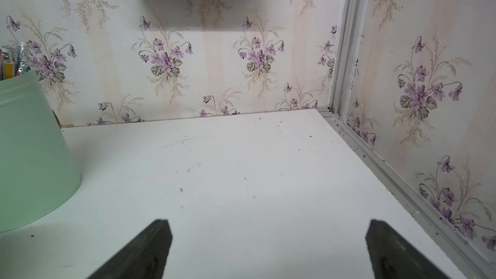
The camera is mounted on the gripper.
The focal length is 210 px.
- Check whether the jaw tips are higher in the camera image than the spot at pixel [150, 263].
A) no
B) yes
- B
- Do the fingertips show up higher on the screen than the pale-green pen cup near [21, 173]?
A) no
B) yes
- A
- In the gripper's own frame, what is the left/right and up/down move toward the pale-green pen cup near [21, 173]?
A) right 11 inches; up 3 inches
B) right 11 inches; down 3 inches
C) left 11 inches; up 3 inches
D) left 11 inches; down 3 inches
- D
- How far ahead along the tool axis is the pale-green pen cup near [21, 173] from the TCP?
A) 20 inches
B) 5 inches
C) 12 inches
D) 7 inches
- B
